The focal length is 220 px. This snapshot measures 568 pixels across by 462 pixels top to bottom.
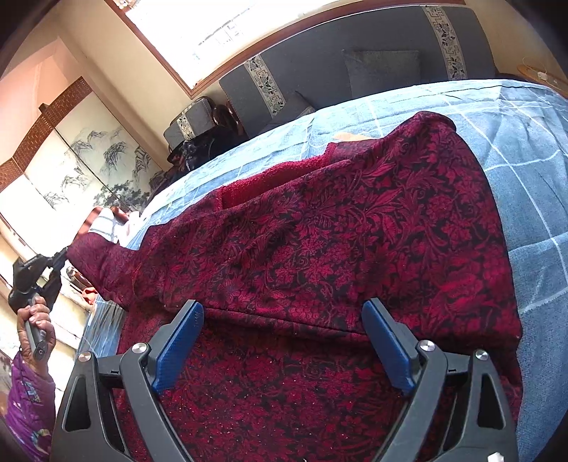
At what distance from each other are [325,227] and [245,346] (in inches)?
3.89

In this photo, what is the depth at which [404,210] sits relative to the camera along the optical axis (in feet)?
0.382

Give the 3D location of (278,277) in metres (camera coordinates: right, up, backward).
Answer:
(-0.003, -0.024, -0.148)

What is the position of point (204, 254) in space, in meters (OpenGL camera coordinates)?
(-0.077, -0.011, -0.205)

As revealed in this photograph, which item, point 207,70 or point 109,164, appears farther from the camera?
point 109,164

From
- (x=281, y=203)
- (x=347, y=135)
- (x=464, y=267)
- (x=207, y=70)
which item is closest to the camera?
(x=464, y=267)

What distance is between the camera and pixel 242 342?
14.2 cm

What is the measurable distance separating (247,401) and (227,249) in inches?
5.04

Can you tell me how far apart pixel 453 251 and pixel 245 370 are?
0.468 ft

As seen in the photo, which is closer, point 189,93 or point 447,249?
point 447,249

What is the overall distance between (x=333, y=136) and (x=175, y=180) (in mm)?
1015

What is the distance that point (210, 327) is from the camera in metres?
0.165

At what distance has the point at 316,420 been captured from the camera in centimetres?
8.5

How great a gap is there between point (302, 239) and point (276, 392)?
10.2cm

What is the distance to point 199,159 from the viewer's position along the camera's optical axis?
0.938m

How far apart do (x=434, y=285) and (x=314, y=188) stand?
11.2 centimetres

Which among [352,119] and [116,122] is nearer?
[352,119]

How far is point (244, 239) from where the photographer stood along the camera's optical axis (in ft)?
0.615

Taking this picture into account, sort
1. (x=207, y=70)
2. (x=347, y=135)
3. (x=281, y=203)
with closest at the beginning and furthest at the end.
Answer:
(x=281, y=203)
(x=347, y=135)
(x=207, y=70)

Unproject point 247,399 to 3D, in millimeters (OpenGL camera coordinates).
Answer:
(-22, -97, -110)

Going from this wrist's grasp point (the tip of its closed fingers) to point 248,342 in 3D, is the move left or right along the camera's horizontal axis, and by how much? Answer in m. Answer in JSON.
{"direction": "left", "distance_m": 0.025}

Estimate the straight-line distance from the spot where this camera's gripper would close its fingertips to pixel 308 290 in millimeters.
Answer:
16

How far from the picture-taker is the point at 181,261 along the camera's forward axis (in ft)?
0.722

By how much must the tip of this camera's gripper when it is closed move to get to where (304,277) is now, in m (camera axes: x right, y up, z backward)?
(0.012, 0.015, -0.007)

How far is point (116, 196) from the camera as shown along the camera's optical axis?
151.2cm

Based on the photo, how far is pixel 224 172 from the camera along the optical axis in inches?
16.65

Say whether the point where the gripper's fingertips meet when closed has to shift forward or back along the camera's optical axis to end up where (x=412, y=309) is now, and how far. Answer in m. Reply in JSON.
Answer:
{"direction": "back", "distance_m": 0.035}
